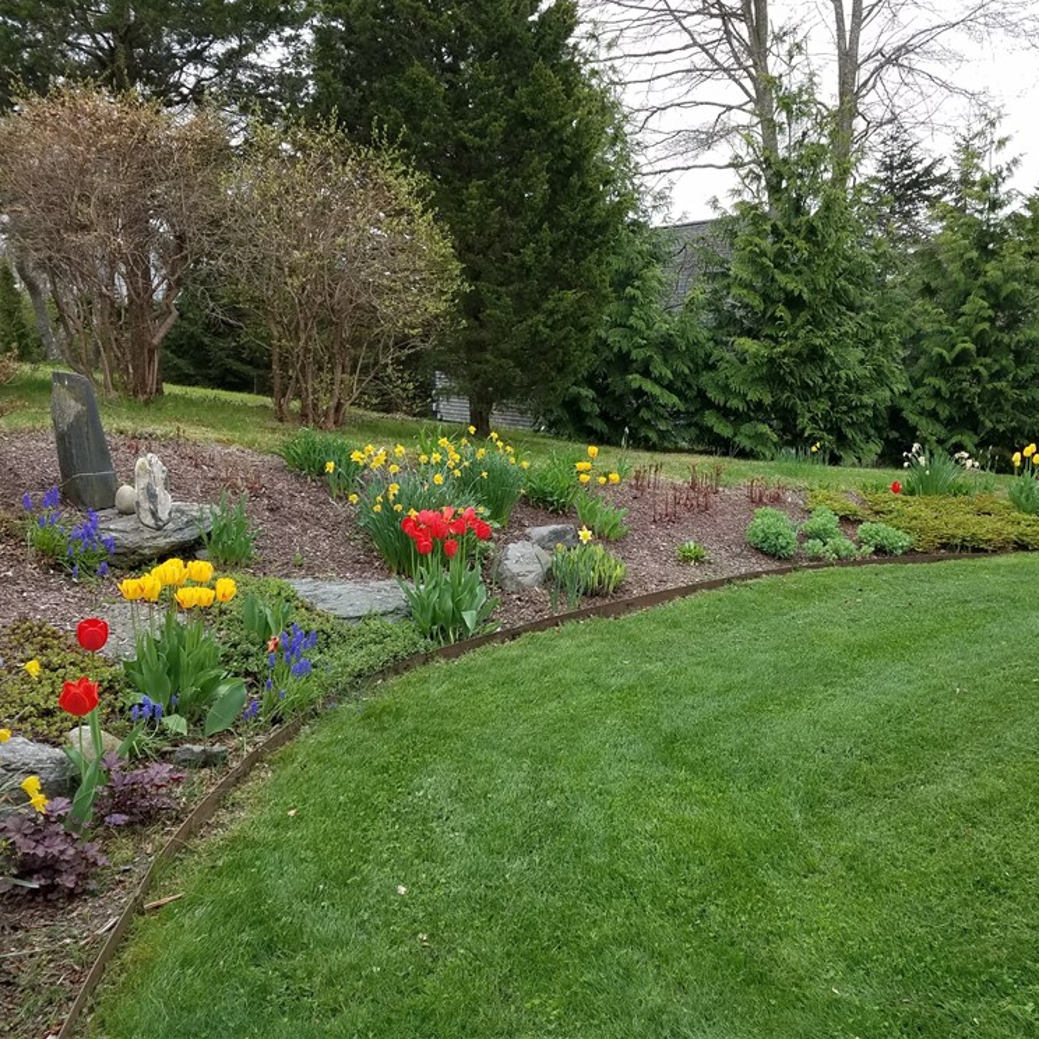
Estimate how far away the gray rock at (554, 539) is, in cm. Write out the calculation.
Edges: (526, 538), (577, 532)
Actual size ~ 28.4 cm
Apparent size = sqrt((577 - 526)**2 + (538 - 532)**2) = 51 px
Focal length ~ 1070 px
Distance from the camera = focal length * actual size / apparent size = 1070 * 28.4 / 51 = 595.8 cm
